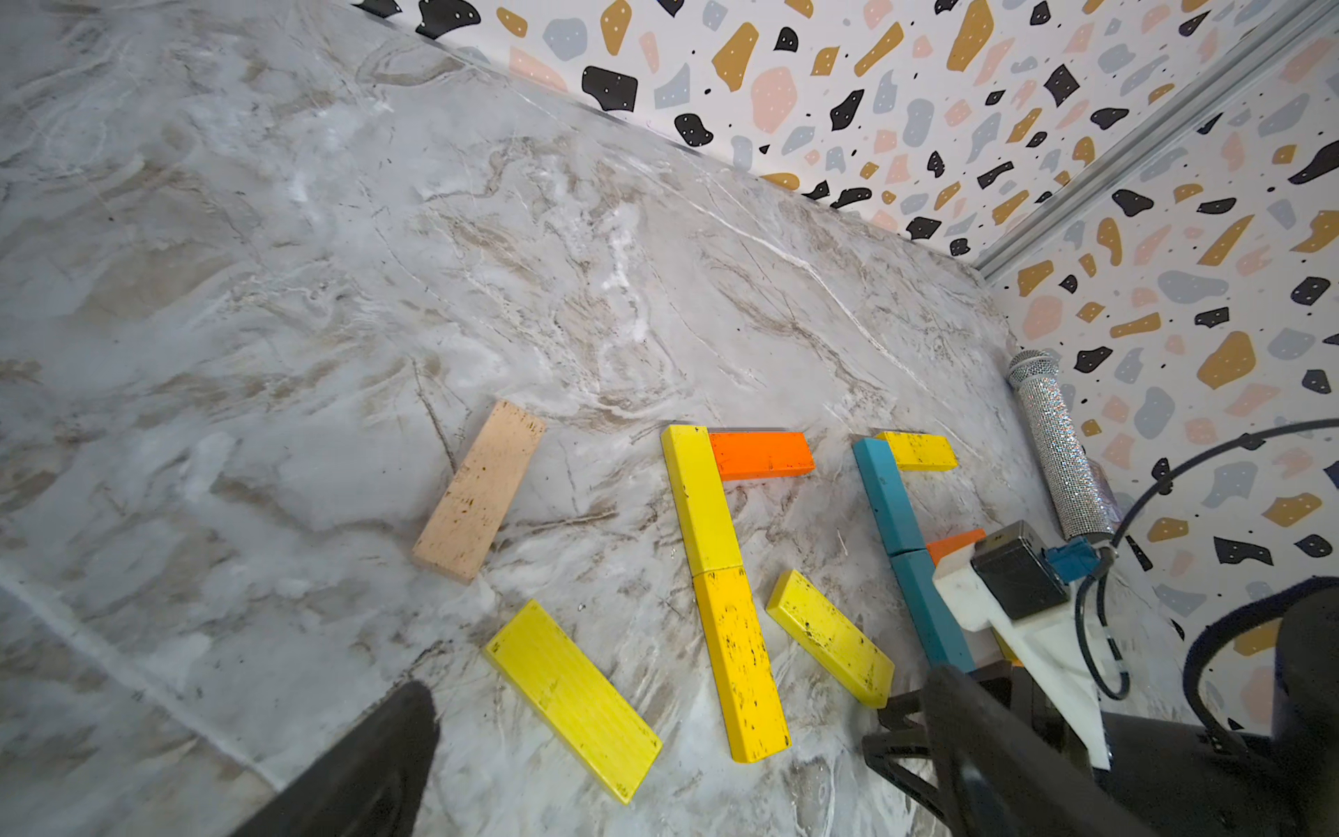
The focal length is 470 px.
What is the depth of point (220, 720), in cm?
16.9
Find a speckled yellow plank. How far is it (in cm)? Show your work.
Location: (741, 664)
Opposite edges: (714, 670), (769, 658)
Size in the image = √((769 - 714)² + (670 - 658)²) = 56 px
Actual size ≈ 3.3 cm
Depth = focal length · actual size / size in the image = 470 · 3.3 / 56 = 27.7 cm
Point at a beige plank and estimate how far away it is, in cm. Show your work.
Location: (457, 536)
Opposite edges: (439, 571), (528, 414)
Size in the image = √((528 - 439)² + (571 - 414)²) = 180 px
Actual size ≈ 8.7 cm
Depth = focal length · actual size / size in the image = 470 · 8.7 / 180 = 22.7 cm
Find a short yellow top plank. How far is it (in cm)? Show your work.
Location: (532, 652)
Opposite edges: (507, 624), (645, 776)
Size in the image = √((645 - 507)² + (776 - 624)²) = 205 px
Actual size ≈ 9.0 cm
Depth = focal length · actual size / size in the image = 470 · 9.0 / 205 = 20.6 cm
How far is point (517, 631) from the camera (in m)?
0.21
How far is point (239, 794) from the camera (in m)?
0.16
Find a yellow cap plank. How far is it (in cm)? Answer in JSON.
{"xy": [923, 451], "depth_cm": 42.2}
